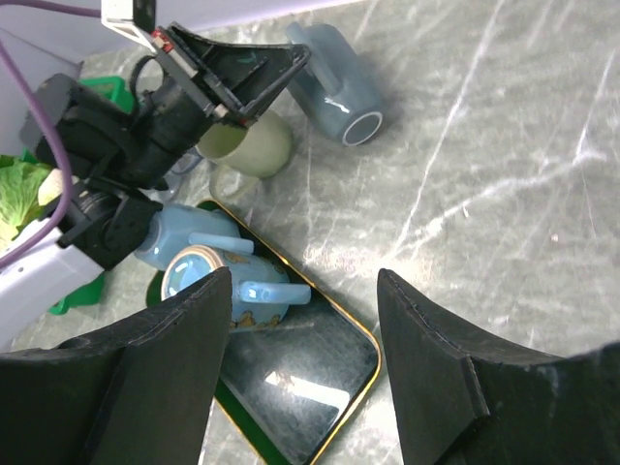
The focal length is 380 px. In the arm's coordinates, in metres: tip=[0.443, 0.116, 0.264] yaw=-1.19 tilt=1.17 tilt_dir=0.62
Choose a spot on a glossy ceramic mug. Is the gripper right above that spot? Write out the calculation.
Glossy ceramic mug: pixel (255, 152)
Going straight down, the gripper lands at: (440, 302)
Error right in the image ~ -0.171 m
Error up in the image ~ 0.161 m
Image right, in the arm's axes = (cos(yaw), sin(yaw)) = (cos(-1.19), sin(-1.19)) = (0.372, -0.928)
Image up, in the arm's axes = (-sin(yaw), cos(yaw)) = (0.928, 0.372)
Move = error right * image right + error up * image up = -0.171 * (0.372, -0.928) + 0.161 * (0.928, 0.372) = (0.086, 0.219) m
Target = tip + move = (0.443, 0.116) + (0.086, 0.219) = (0.529, 0.335) m
Length of the move = sqrt(0.086**2 + 0.219**2) = 0.235 m
Lined up (within 0.02 m)? 0.235 >= 0.02, so no
